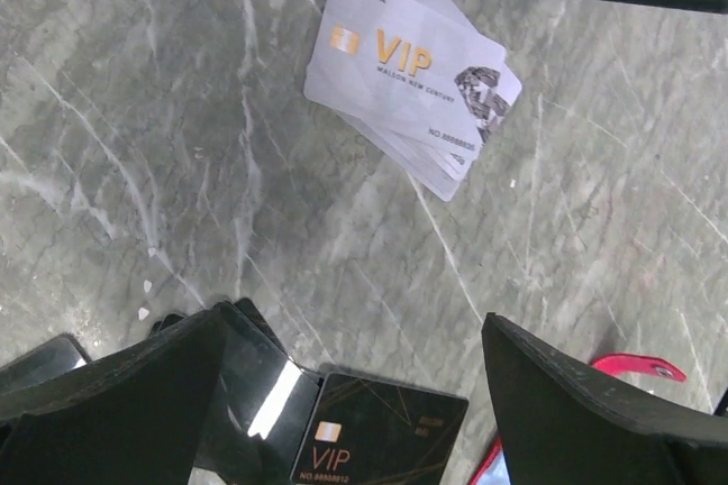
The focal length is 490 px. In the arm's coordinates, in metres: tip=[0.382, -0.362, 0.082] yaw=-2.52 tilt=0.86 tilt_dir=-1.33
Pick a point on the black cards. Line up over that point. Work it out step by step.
Black cards: pixel (380, 442)
Going straight down, the gripper lands at: (298, 291)
Gap right in the picture ≈ 0.040 m
Gap up in the picture ≈ -0.077 m
Picture right, in the arm's axes = (cos(yaw), sin(yaw)) = (cos(-2.52), sin(-2.52)) = (-0.813, -0.582)
Picture up, in the arm's axes = (-sin(yaw), cos(yaw)) = (0.582, -0.813)
Move = gap right × picture right + gap up × picture up = 0.040 × (-0.813, -0.582) + (-0.077) × (0.582, -0.813) = (-0.077, 0.039) m
Target = tip + move = (0.382, -0.362) + (-0.077, 0.039) = (0.305, -0.323) m
Length of the move = √((-0.077)² + 0.039²) = 0.086 m
Lined up already (within 0.02 m)? 0.086 ≥ 0.02, so no
